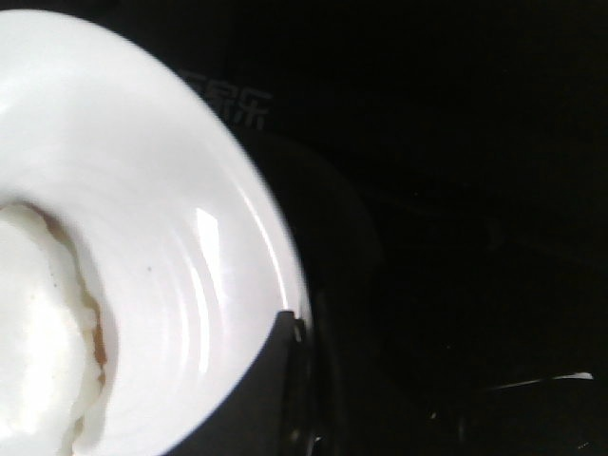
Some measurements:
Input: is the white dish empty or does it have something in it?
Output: it has something in it, a pale piece of food with browned edges.
Input: Report the point-to-point distance between point <51, 216> and the egg seen at <38, 323>.
Output: 3 cm.
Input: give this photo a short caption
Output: white dish on a dark surface
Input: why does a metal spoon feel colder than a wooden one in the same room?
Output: metal conducts heat away from your hand faster than wood does, so it feels colder even at the same temperature.
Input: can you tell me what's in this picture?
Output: a close view from above of part of a round white dish holding a pale food with browned edges, on a shiny black surface with some faint lettering, with a dark blurry shape at the bottom.
